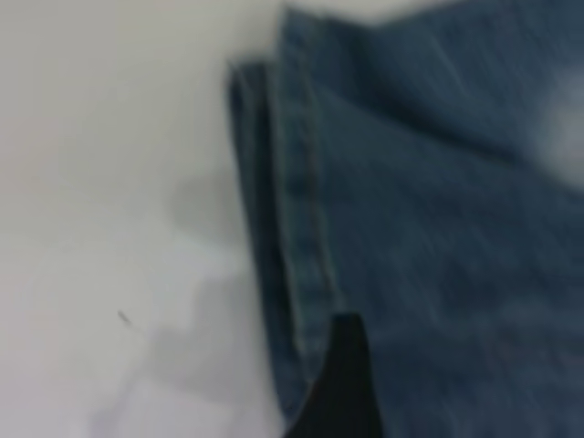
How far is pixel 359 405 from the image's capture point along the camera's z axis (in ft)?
0.29

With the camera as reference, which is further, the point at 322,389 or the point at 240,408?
the point at 240,408

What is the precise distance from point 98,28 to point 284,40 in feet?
0.27

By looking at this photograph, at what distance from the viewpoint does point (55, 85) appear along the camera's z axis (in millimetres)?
246

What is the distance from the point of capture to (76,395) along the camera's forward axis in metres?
0.23

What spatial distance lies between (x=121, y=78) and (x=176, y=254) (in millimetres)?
81

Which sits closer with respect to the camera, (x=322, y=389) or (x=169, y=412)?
(x=322, y=389)

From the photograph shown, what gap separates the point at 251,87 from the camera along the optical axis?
241 millimetres

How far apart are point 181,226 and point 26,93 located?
9.2 cm

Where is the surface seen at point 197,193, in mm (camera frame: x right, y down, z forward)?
(-42, -13, 235)

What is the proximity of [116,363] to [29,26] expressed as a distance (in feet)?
0.51

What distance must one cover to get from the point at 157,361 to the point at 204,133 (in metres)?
0.10

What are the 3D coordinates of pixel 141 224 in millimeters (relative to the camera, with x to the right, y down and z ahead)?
(-65, -1, 234)

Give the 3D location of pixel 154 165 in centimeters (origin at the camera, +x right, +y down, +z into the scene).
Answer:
(-6.1, -2.5, 23.7)

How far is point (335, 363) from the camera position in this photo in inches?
4.02

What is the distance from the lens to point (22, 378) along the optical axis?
0.744 feet

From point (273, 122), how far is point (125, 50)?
2.91 inches

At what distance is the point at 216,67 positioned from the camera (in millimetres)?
244

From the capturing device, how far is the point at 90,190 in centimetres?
23.7

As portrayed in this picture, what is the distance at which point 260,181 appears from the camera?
235mm
